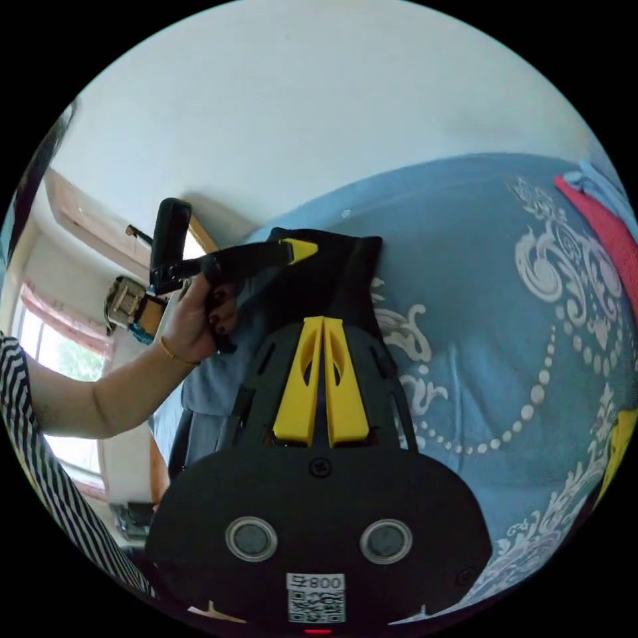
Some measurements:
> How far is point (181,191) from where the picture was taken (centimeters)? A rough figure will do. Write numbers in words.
forty-nine centimetres
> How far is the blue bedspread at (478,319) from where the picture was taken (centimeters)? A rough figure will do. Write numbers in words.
seventeen centimetres
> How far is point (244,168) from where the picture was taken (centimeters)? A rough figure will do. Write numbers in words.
forty-three centimetres
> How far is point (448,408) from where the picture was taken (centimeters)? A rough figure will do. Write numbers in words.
sixteen centimetres
